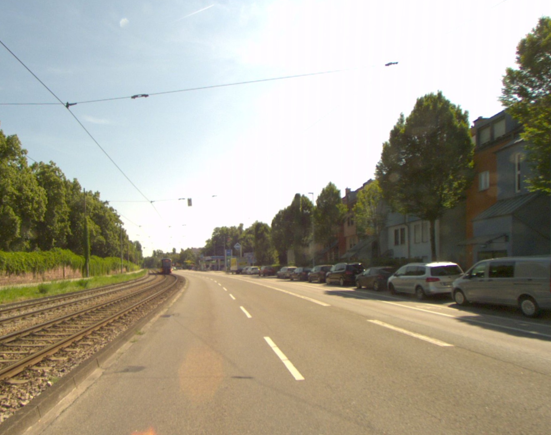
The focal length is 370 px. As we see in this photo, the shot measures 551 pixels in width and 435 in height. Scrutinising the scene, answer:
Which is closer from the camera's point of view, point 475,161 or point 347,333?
point 347,333

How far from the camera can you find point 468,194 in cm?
3076

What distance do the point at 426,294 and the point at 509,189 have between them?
32.9ft

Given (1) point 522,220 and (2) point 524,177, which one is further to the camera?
(2) point 524,177

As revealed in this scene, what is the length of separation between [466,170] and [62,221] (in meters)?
52.0

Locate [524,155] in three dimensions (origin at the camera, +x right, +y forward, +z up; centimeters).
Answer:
(1303, 2330, 308)

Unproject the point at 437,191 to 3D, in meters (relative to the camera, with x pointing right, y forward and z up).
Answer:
(9.60, 25.29, 1.34)

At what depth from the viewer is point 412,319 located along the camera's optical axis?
11.8 metres

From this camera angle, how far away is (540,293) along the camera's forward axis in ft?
40.7

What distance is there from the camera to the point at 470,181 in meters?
24.8

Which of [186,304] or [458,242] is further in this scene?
[458,242]

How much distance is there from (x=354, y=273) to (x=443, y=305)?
1085cm

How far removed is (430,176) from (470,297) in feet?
37.2

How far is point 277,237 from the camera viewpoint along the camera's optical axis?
202 feet

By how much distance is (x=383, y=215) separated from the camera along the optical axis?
3497 cm

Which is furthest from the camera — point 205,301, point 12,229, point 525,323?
point 12,229

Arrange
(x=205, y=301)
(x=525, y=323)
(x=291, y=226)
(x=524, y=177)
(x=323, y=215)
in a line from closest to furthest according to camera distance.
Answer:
(x=525, y=323), (x=205, y=301), (x=524, y=177), (x=323, y=215), (x=291, y=226)

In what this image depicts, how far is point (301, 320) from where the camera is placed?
34.9 feet

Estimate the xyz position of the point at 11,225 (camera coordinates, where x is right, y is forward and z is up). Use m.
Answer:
(-22.98, 28.63, -0.50)

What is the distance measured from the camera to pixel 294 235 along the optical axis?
55644mm

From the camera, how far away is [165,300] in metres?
16.4

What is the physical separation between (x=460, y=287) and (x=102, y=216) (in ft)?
207

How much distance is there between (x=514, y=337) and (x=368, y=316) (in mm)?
3514
